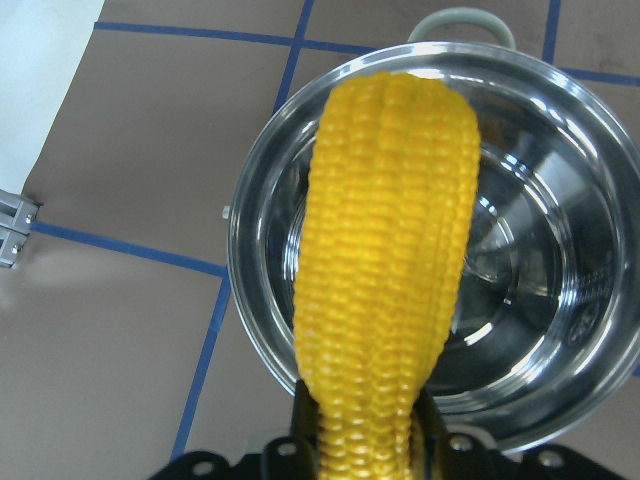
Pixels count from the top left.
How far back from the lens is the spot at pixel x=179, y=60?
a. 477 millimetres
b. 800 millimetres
a. 477 millimetres
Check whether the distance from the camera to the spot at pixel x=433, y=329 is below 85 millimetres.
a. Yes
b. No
b. No
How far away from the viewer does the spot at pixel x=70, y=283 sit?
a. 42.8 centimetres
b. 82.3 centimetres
a. 42.8 centimetres
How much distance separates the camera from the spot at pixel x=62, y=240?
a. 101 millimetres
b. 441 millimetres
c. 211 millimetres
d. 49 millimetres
b. 441 millimetres
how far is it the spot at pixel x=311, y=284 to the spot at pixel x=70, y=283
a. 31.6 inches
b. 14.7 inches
b. 14.7 inches
